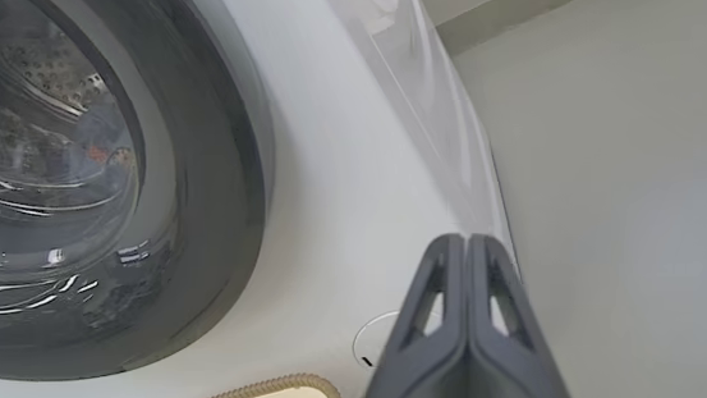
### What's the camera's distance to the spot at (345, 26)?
16.1 in

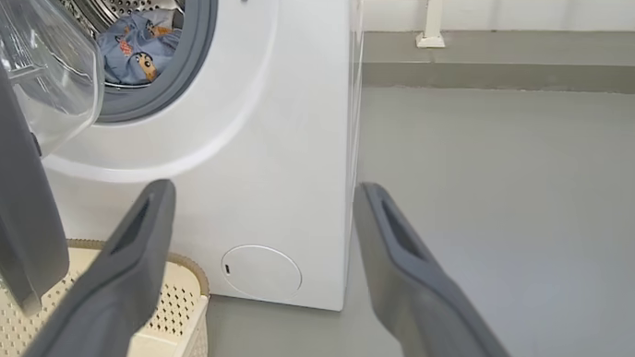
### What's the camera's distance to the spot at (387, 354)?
23.5 in

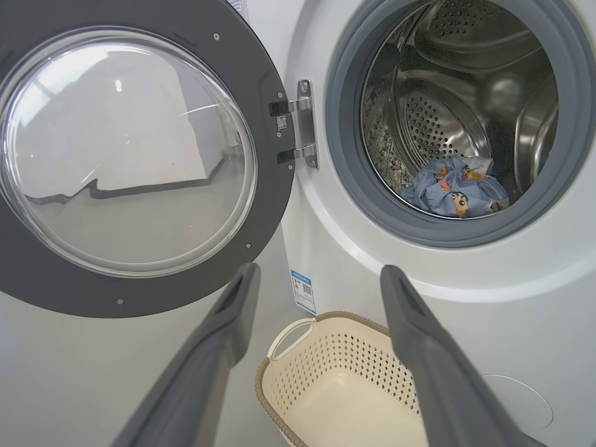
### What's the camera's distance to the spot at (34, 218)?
13.3 in

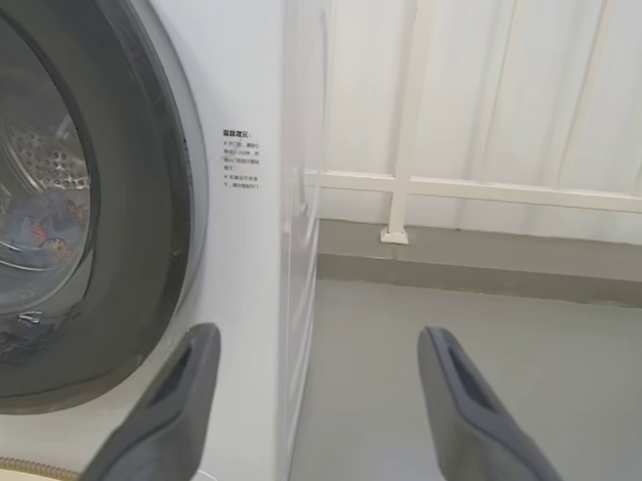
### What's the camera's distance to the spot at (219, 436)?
19.7 in

